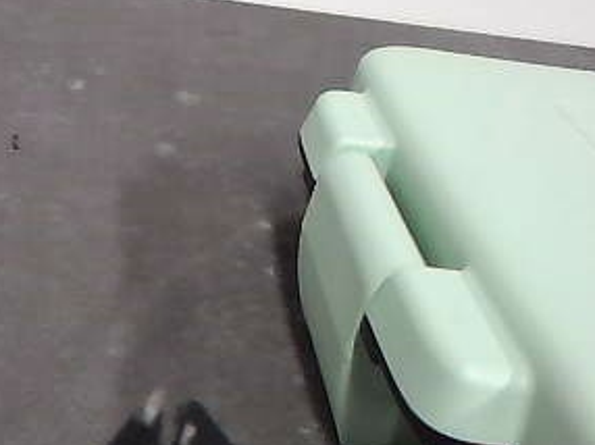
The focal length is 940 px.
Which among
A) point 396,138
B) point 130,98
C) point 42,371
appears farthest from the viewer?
point 130,98

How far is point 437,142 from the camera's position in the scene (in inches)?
13.26

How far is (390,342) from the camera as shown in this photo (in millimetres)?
266

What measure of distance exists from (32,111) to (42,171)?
6.6 cm

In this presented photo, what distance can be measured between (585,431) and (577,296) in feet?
0.162

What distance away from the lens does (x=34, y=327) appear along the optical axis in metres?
0.335

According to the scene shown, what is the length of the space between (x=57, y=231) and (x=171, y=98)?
0.546 feet

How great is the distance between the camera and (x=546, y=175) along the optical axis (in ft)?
1.070

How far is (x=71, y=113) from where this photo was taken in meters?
0.494

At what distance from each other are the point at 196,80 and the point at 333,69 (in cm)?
10.7

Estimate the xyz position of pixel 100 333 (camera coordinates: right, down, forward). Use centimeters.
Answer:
(-7.2, 4.1, 34.2)

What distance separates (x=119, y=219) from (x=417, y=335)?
195 millimetres

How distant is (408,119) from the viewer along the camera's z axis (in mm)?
354

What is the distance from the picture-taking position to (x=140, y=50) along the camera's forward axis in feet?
1.944

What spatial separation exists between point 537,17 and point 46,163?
47.4 cm

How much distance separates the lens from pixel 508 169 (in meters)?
0.326

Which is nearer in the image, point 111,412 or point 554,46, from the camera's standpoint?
point 111,412

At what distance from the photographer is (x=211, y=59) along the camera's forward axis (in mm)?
607

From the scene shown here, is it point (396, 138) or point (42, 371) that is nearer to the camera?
point (42, 371)

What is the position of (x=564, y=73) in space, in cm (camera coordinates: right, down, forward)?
(11.4, -6.4, 42.6)

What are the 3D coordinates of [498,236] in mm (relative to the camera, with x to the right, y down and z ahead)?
(57, 4, 284)

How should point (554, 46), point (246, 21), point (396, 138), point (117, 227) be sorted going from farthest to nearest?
point (554, 46), point (246, 21), point (117, 227), point (396, 138)

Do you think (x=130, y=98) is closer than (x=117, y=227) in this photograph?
No
